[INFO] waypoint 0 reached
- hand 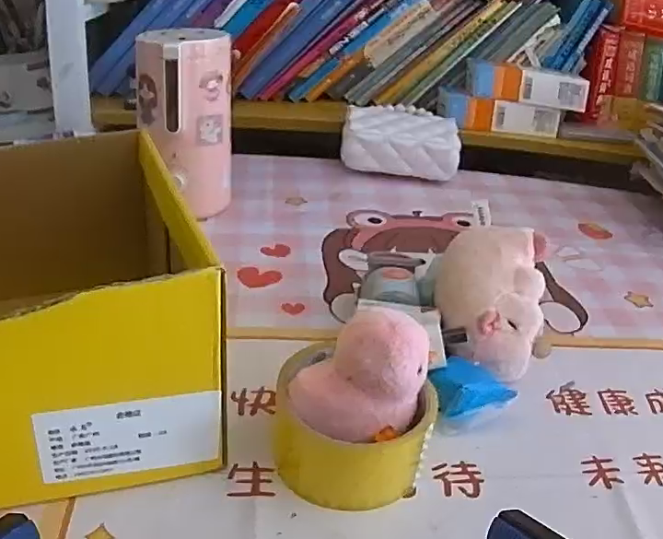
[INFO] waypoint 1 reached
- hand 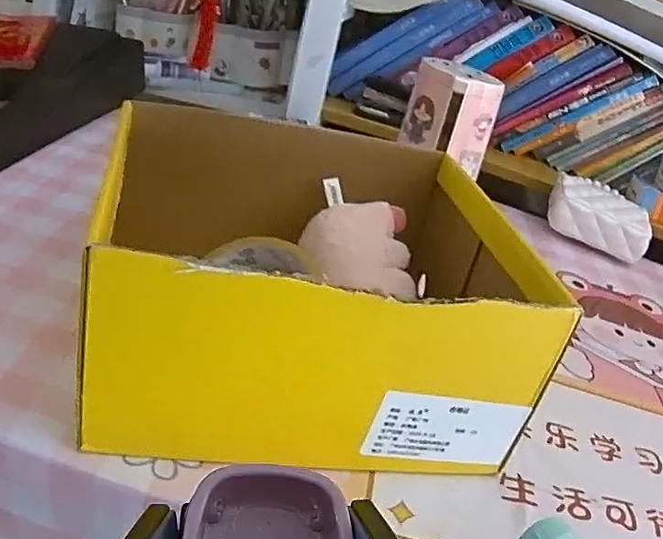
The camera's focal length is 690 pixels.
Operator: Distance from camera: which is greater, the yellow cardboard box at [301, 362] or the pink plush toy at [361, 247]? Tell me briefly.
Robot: I think the pink plush toy.
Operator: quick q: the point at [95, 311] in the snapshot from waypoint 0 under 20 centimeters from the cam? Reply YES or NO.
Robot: NO
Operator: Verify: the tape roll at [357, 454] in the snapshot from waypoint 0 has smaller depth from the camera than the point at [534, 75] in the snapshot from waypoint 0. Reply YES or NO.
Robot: YES
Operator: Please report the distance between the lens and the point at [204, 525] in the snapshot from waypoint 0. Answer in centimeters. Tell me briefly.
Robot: Depth: 31 centimeters.
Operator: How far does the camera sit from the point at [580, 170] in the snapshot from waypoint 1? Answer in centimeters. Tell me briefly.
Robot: Around 88 centimeters.
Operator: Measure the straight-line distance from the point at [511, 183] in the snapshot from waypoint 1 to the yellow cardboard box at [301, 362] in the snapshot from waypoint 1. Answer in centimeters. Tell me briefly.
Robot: Roughly 61 centimeters in a straight line.
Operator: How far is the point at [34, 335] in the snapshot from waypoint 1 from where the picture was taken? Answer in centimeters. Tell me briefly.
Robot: 39 centimeters.
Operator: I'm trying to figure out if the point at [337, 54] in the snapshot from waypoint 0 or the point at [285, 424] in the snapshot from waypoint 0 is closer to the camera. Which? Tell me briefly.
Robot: I'd say the point at [285, 424] in the snapshot from waypoint 0.
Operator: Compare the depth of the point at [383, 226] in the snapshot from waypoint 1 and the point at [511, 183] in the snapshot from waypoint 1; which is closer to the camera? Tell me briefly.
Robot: The point at [383, 226] in the snapshot from waypoint 1 is in front.
